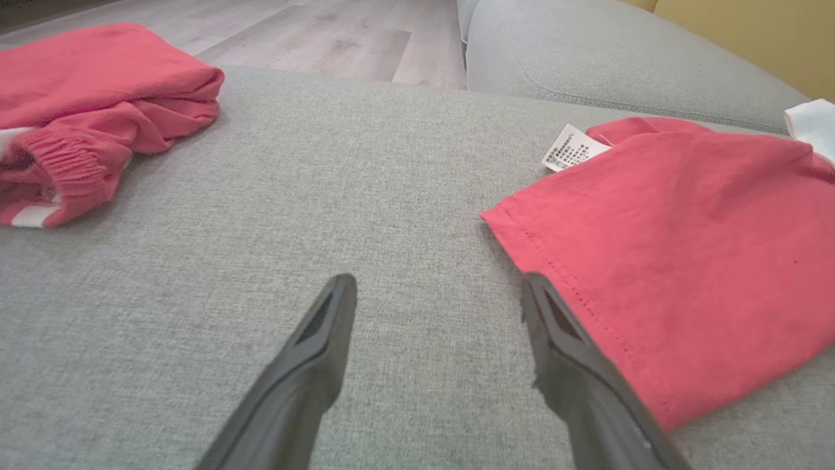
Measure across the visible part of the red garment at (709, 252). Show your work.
Actual span ≈ 14.5 cm
Opposite edges: (595, 127), (807, 360)
Span in the image = √((807 - 595)² + (360 - 127)²) = 315 px
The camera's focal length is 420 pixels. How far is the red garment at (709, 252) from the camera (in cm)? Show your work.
Distance = focal length · actual span / span in the image = 420 · 14.5 / 315 = 19.3 cm
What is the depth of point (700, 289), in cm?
17.7
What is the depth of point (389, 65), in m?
1.664
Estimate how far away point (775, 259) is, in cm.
19.5
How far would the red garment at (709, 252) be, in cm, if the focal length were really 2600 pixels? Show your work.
Distance = focal length · actual span / span in the image = 2600 · 14.5 / 315 = 119.7 cm
